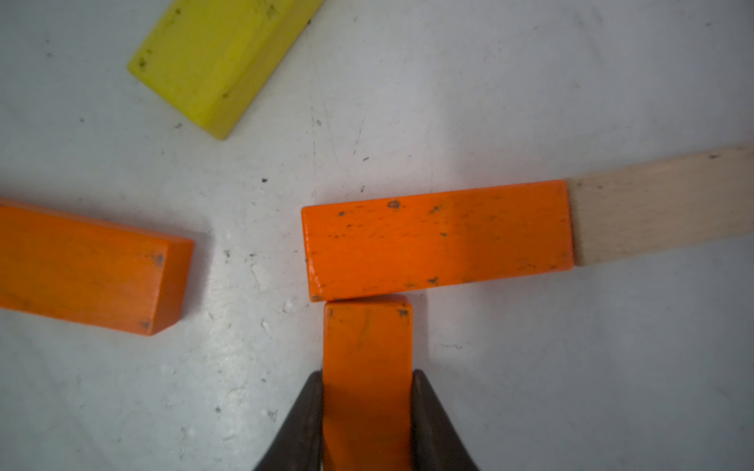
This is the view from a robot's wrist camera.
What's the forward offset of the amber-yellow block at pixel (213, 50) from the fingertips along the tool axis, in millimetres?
31
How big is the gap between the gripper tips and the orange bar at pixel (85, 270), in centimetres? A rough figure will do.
9
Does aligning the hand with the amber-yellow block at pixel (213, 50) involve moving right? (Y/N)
N
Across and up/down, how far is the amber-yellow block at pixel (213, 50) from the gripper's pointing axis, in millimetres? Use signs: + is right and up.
[-47, 99]
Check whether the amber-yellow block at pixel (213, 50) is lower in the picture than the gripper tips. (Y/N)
N
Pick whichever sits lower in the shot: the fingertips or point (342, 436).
point (342, 436)
